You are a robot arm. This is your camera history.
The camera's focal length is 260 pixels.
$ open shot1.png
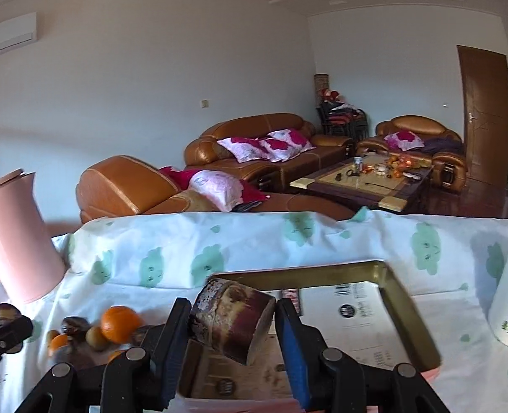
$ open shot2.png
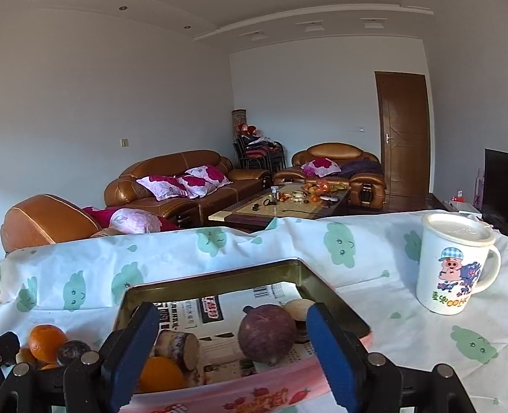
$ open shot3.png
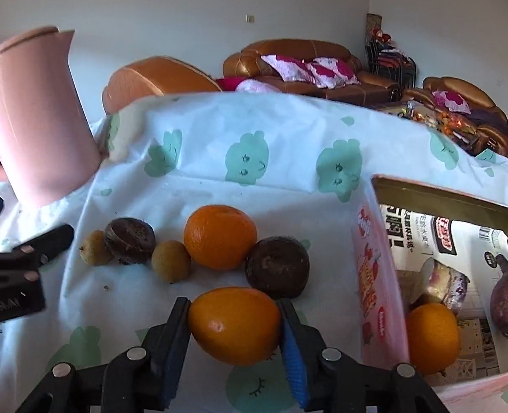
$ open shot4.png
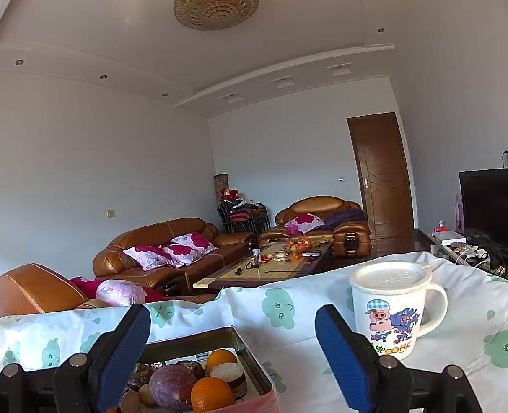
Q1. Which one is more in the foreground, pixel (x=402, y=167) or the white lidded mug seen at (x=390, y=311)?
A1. The white lidded mug seen at (x=390, y=311).

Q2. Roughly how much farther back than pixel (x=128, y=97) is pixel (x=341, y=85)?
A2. 0.899 meters.

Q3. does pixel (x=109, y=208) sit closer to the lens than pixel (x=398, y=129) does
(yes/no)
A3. Yes.

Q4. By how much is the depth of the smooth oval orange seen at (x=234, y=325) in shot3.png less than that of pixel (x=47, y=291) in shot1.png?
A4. 0.228 meters.

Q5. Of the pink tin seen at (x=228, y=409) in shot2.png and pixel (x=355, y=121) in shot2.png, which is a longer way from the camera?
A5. Pixel (x=355, y=121) in shot2.png.

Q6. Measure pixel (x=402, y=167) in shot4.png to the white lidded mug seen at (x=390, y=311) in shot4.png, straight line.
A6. 4.442 meters.

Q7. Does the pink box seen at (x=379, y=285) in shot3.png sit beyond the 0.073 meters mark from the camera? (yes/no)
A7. Yes.

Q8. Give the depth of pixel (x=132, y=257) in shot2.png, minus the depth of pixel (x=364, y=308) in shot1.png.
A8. 0.059 meters.

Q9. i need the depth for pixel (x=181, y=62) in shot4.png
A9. 2.930 meters.

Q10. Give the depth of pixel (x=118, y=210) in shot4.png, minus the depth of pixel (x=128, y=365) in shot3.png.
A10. 2.749 meters.

